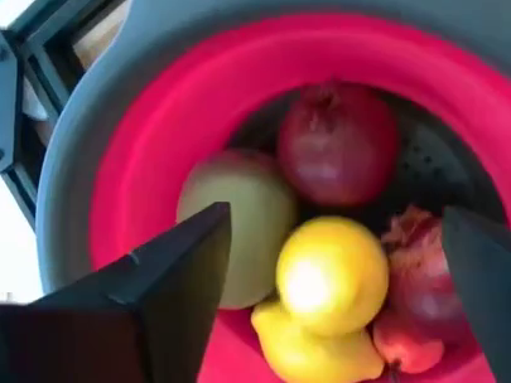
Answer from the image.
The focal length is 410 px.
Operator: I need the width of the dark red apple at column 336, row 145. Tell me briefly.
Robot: My estimate is 4.4 centimeters.
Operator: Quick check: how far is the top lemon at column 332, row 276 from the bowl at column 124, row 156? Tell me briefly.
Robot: It comes to 9.0 centimeters.
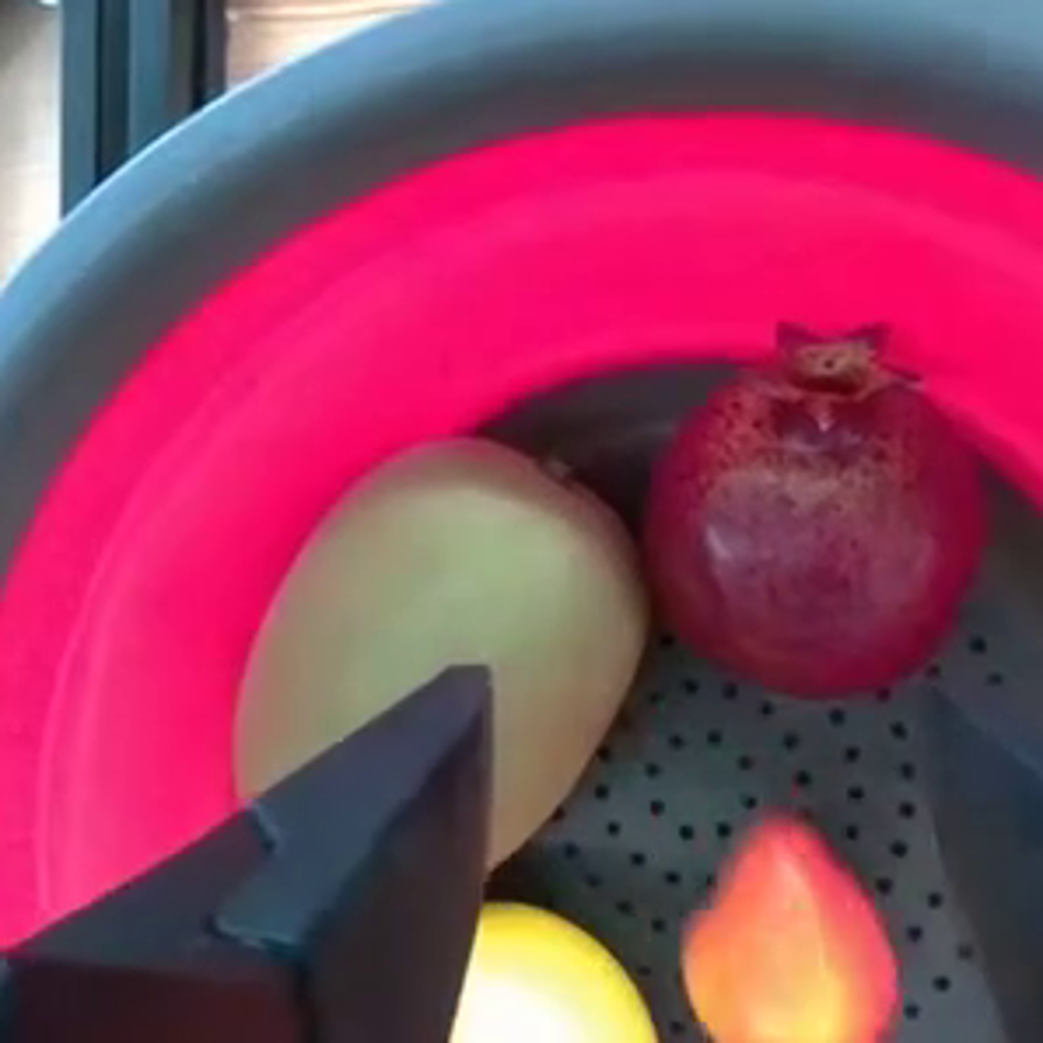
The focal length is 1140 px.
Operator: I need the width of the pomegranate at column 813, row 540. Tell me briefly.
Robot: My estimate is 4.6 centimeters.
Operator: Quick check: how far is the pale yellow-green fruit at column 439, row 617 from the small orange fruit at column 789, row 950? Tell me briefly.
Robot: It comes to 7.3 centimeters.
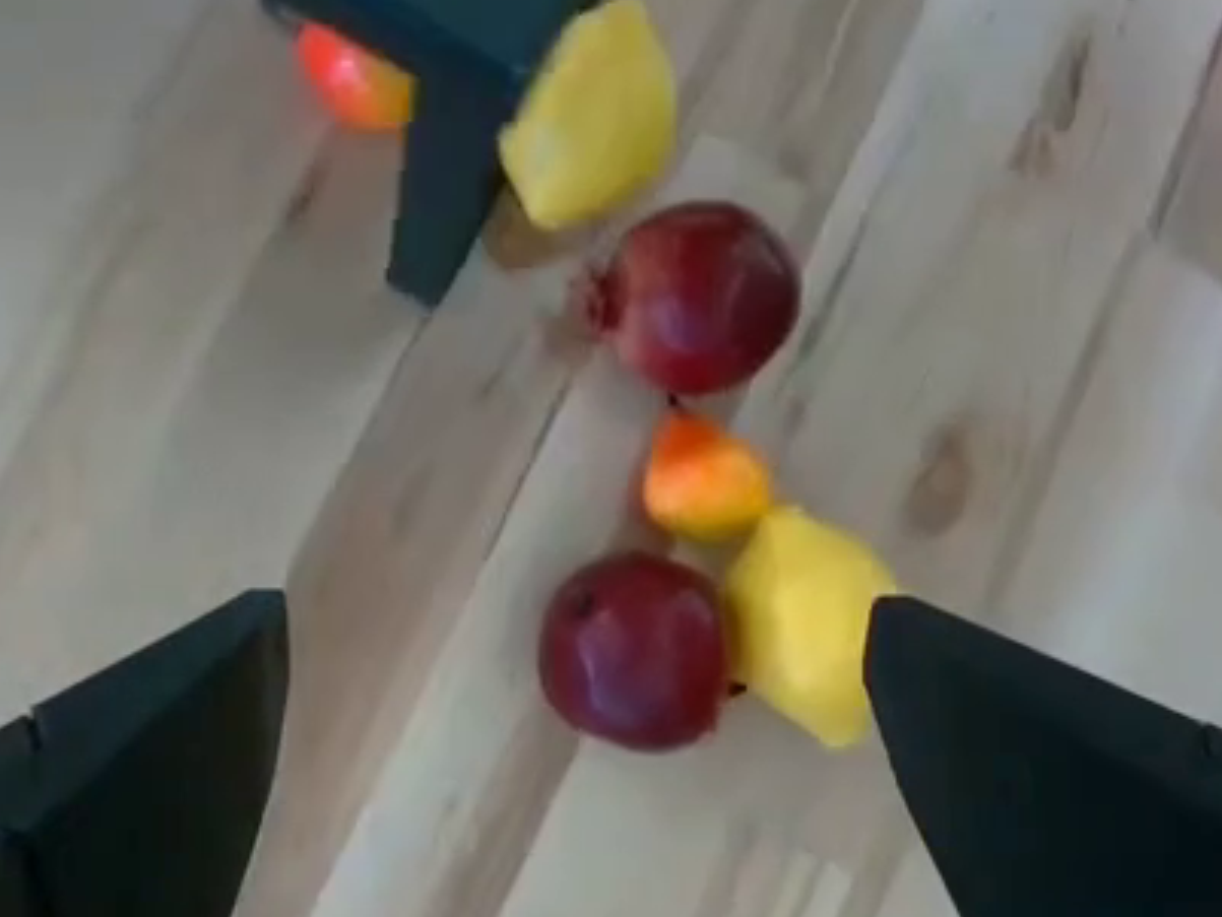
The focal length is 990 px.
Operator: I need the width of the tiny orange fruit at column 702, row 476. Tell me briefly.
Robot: My estimate is 3.1 centimeters.
